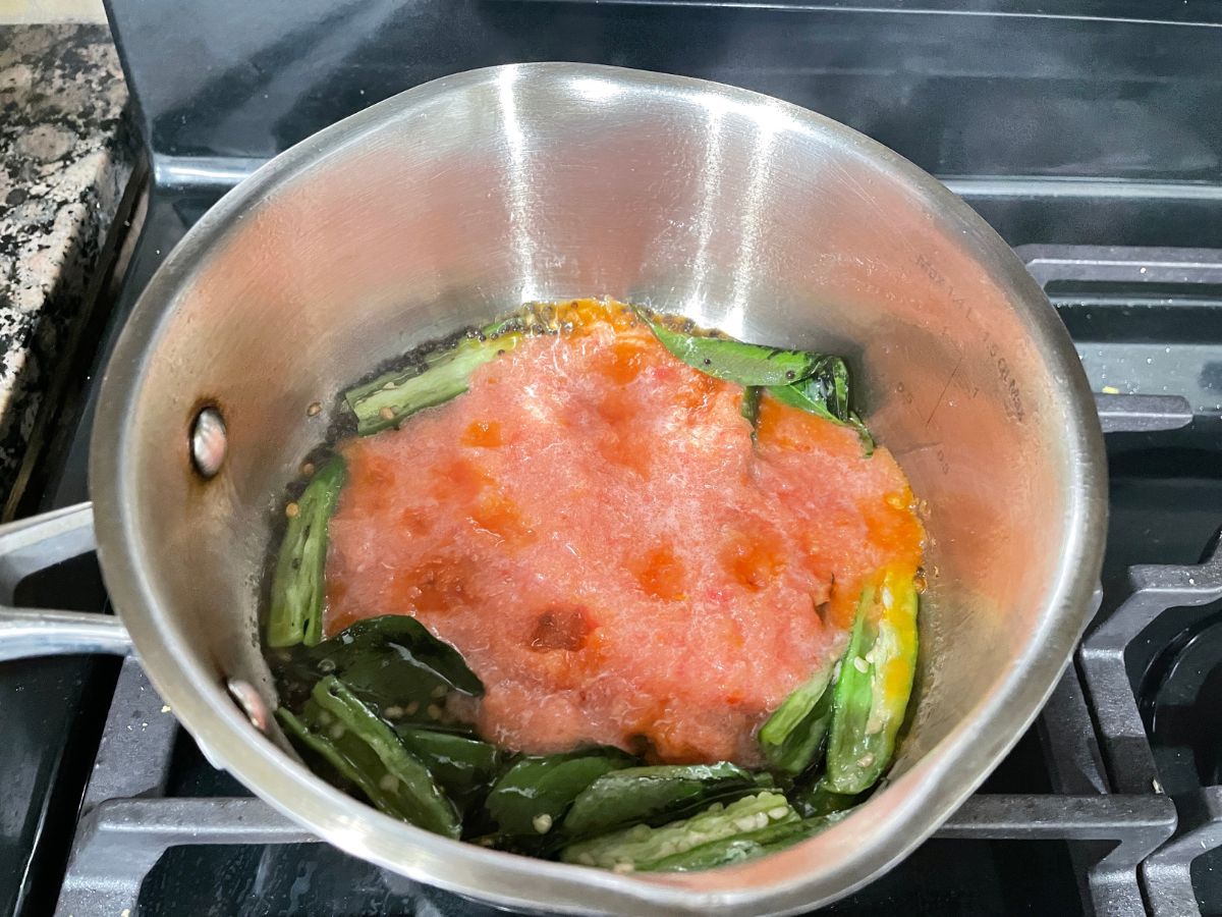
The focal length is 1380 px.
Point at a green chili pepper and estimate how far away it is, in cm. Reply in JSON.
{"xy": [679, 833], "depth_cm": 28.7}
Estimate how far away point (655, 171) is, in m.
0.357
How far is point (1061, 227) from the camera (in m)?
0.412
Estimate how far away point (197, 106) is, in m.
0.384
